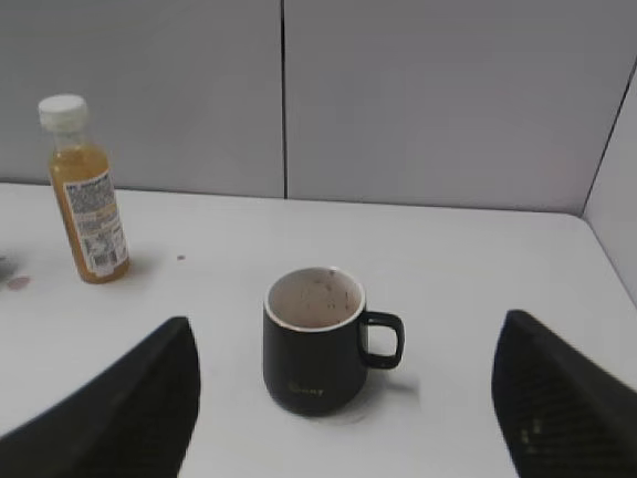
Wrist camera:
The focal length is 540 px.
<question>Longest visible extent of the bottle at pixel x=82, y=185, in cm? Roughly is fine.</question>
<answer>about 18 centimetres</answer>
